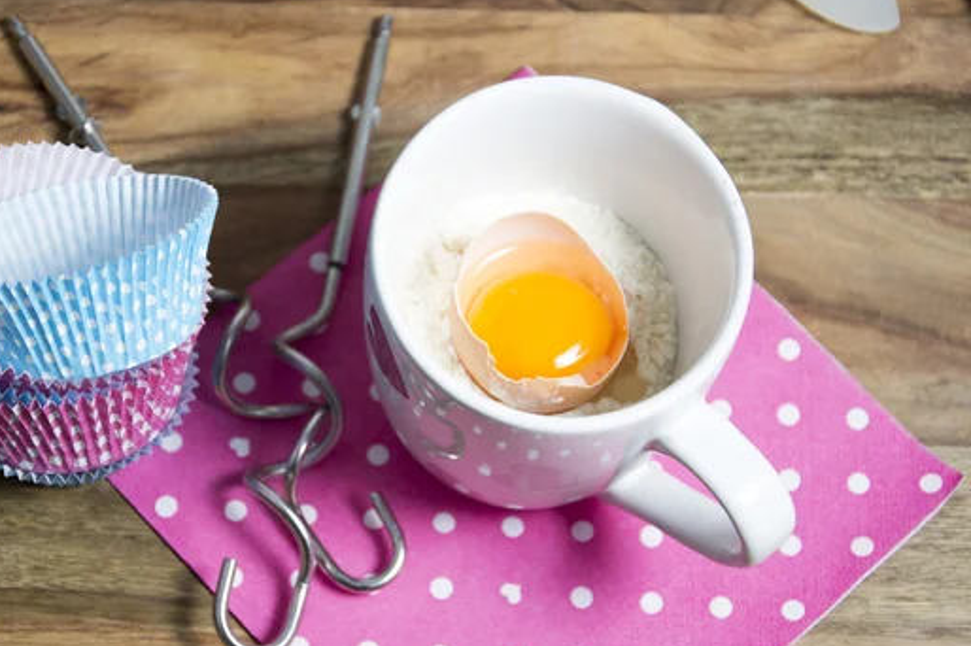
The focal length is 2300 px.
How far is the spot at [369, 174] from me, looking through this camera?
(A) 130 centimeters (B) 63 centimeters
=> (B)
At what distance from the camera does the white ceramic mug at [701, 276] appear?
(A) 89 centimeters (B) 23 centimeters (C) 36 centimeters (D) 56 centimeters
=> (D)
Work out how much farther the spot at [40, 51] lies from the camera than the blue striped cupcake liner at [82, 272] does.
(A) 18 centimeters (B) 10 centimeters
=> (B)
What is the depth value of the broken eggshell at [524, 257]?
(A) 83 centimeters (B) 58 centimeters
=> (B)
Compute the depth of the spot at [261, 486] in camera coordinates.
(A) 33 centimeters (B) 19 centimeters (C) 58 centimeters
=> (C)
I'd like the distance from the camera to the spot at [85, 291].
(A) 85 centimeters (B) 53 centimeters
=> (B)
